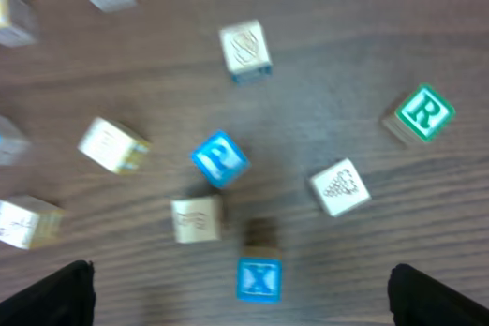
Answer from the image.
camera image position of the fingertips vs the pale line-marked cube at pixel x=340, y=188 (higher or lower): Lower.
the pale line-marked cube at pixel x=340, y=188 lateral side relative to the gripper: Right.
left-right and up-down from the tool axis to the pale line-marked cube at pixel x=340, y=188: 61 millimeters to the right, 28 millimeters down.
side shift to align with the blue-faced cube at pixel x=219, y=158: 21 millimeters to the left.
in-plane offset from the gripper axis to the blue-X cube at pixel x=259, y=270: 6 millimeters to the right, 80 millimeters down.
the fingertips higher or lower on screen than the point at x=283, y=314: Higher.
